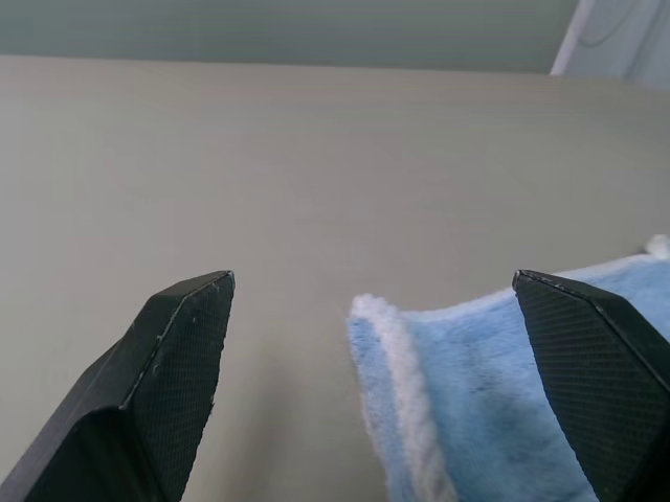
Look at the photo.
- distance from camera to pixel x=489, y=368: 15.1 cm.
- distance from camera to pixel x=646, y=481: 6.1 cm.
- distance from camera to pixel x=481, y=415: 13.6 cm.
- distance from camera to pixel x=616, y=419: 6.6 cm.
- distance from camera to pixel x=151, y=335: 6.6 cm.
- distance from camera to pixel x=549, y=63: 90.1 cm.
